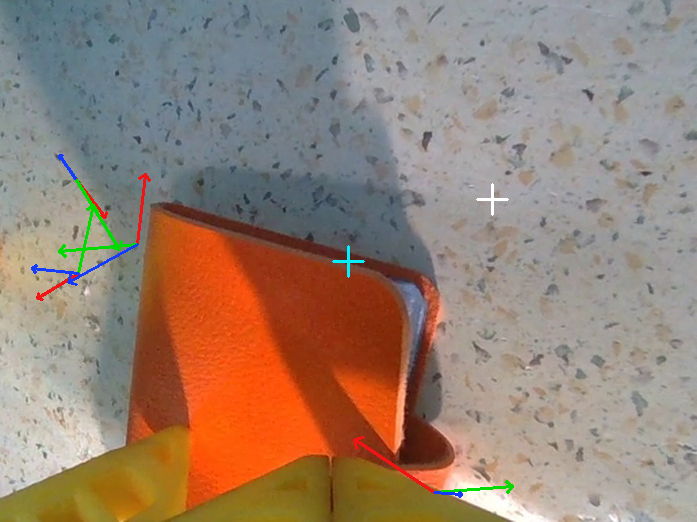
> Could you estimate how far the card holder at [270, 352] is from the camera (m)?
Approx. 0.107 metres.
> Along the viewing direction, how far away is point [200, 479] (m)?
Approx. 0.118 metres.
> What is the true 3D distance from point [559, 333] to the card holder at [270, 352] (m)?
Approx. 0.056 metres.
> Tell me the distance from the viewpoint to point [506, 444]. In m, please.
Approx. 0.106 metres.
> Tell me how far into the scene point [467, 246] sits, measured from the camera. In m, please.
Approx. 0.106 metres.
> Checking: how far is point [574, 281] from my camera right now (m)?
Approx. 0.098 metres.
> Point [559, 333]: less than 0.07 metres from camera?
No.
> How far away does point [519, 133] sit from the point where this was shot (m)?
Approx. 0.100 metres.
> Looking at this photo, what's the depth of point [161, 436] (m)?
Approx. 0.113 metres.
